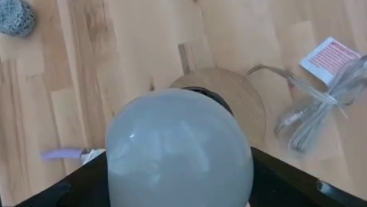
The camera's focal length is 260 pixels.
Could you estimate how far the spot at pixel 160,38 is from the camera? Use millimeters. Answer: 388 mm.
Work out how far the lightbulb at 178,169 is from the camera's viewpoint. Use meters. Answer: 0.078 m.
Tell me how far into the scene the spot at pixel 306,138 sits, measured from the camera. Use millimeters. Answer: 346 mm.
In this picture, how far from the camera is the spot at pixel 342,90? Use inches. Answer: 13.4 in.
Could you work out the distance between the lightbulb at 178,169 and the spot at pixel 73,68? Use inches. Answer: 15.2 in.
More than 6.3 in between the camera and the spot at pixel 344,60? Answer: Yes.
